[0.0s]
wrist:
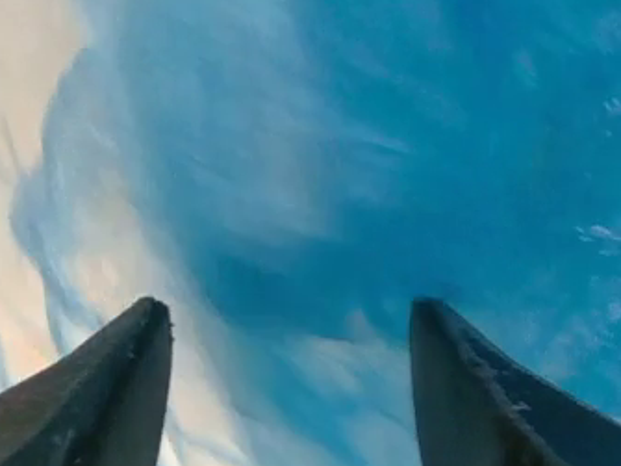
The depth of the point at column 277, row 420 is 234 millimeters.
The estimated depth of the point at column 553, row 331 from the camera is 212 millimeters.
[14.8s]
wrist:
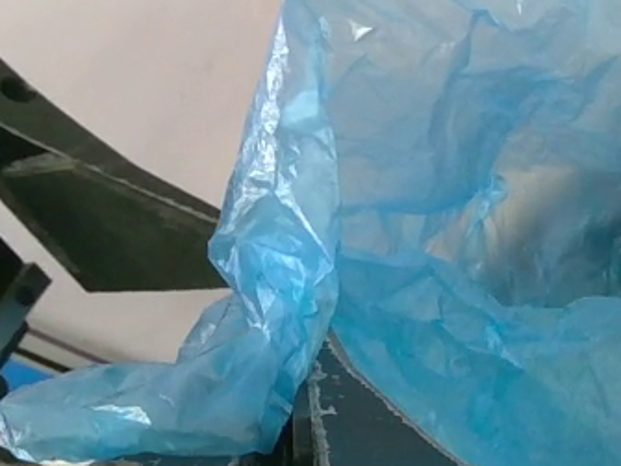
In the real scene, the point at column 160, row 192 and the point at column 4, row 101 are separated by 46 millimeters, point to point.
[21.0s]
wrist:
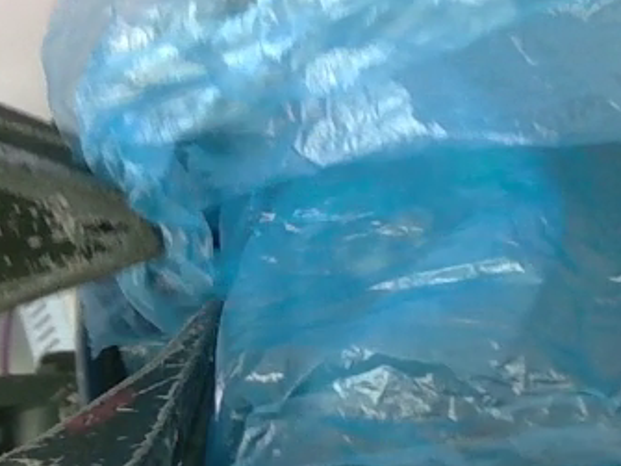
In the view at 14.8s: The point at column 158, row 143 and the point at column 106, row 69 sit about 81 millimeters from each other.
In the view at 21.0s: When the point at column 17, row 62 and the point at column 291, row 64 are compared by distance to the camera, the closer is the point at column 291, row 64.
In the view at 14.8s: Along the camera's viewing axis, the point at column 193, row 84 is 621 millimeters out.
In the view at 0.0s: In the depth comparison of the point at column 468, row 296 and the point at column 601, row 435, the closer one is the point at column 601, row 435.
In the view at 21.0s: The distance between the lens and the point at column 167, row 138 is 130 millimeters.
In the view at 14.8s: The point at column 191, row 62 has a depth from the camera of 607 millimeters.
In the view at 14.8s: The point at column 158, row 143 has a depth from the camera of 656 millimeters.
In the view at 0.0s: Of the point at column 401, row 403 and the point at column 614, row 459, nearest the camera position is the point at column 614, row 459.
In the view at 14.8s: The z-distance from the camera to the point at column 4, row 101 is 195 millimeters.
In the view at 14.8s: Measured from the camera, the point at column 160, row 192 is 189 millimeters away.
